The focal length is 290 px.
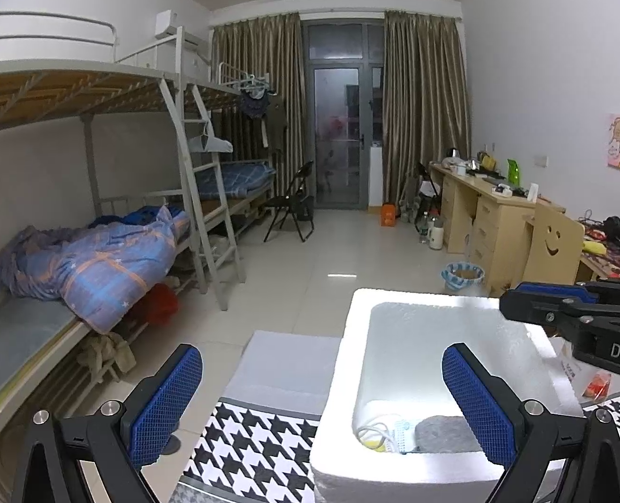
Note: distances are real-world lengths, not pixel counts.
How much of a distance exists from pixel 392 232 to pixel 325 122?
1.712 metres

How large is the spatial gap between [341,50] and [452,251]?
2890 mm

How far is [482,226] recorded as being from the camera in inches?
68.99

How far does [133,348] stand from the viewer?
143.0cm

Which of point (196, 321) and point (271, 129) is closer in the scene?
point (196, 321)

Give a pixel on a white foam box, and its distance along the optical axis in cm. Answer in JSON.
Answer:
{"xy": [418, 485], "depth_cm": 10.0}

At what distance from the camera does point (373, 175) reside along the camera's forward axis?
365.9cm

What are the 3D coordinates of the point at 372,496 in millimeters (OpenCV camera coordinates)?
(33, 134, 115)

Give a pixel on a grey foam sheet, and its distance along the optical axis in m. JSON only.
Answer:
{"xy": [286, 372], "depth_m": 0.382}

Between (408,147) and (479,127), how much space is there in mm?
955

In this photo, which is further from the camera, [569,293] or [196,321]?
[196,321]

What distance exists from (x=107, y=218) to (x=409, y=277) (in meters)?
2.391

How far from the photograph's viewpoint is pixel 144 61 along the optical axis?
210.7 centimetres

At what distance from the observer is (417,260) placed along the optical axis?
2.430m

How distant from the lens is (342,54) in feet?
10.424

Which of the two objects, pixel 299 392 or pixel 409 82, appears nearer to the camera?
pixel 299 392

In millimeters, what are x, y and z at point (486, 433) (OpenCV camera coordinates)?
(55, 57, 66)

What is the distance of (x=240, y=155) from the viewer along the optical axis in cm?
369.8

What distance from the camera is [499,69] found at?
6.698ft
